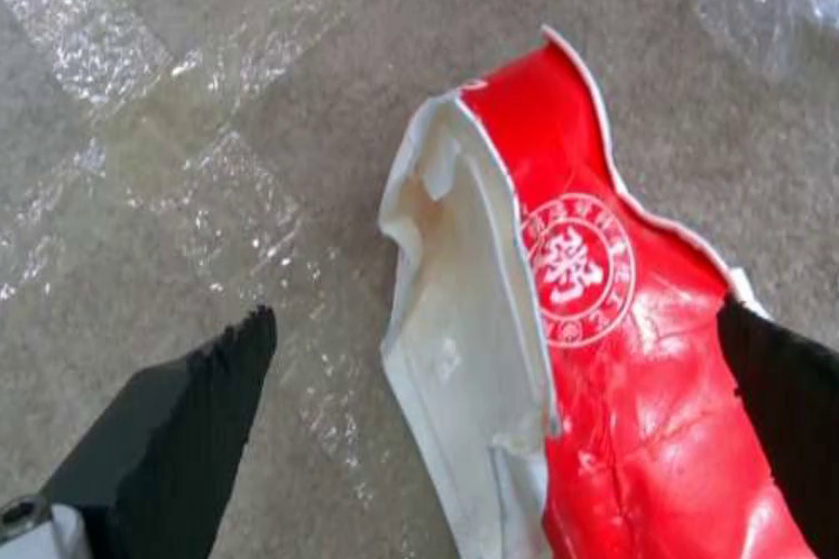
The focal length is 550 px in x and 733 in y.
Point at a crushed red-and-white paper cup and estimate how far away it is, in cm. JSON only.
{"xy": [636, 415], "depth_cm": 14.3}
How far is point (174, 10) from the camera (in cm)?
25.7
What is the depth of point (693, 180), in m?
0.21
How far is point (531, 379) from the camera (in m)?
0.12
